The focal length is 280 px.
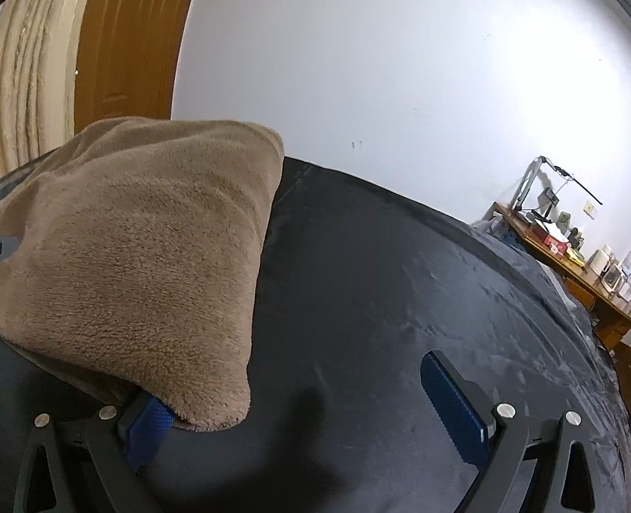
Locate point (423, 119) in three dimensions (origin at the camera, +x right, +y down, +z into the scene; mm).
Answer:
(625, -792, 1363)

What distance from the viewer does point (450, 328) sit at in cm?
21.6

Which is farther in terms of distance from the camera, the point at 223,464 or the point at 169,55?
the point at 169,55

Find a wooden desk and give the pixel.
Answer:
(580, 294)

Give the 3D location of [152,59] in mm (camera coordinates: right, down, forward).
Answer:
(-954, -1204, 1119)

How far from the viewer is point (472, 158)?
1424mm

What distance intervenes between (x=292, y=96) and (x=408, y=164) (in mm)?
797

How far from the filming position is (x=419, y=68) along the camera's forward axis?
1.19 metres

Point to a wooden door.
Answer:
(126, 39)

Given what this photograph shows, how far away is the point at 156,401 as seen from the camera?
70mm

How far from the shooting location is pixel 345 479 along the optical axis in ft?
0.33

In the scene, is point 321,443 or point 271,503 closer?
point 271,503

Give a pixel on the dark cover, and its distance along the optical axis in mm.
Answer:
[393, 315], 212 mm

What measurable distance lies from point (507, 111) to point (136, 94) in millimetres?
2189

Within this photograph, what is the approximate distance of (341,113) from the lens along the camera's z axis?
143.7 centimetres

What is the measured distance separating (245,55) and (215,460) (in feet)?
5.96

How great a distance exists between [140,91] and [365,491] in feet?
6.15

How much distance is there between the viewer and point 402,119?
1391 mm

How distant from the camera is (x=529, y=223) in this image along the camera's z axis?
4.480 feet

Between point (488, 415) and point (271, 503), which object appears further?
point (271, 503)
